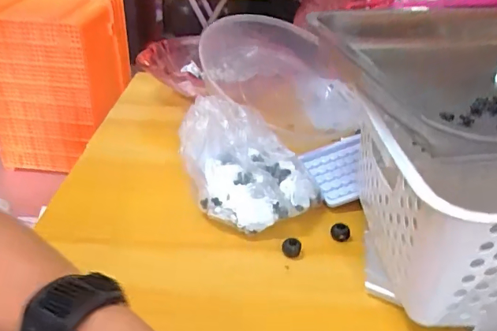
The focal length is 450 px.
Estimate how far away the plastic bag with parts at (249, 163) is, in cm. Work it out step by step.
Edge pixels: (196, 98), (278, 221)
Actual span: about 15.7 cm
Span in the image = sqrt((278 - 196)^2 + (221 - 98)^2) = 148 px
Depth = focal length * actual span / span in the image = 450 * 15.7 / 148 = 47.7 cm
